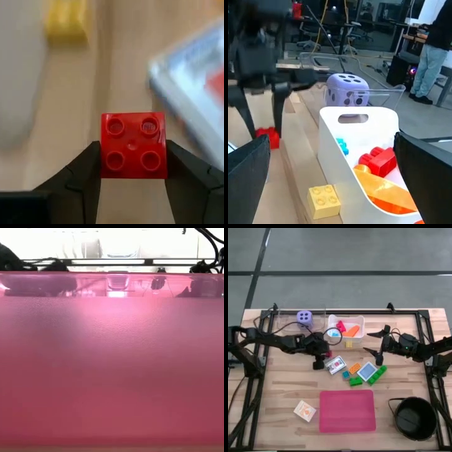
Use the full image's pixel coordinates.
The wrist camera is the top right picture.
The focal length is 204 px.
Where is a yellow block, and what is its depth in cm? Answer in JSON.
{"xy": [323, 199], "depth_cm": 24.1}
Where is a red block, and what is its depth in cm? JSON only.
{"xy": [376, 160], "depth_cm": 29.7}
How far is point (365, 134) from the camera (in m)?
0.365
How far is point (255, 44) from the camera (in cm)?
25.8
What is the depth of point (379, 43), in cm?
458.5
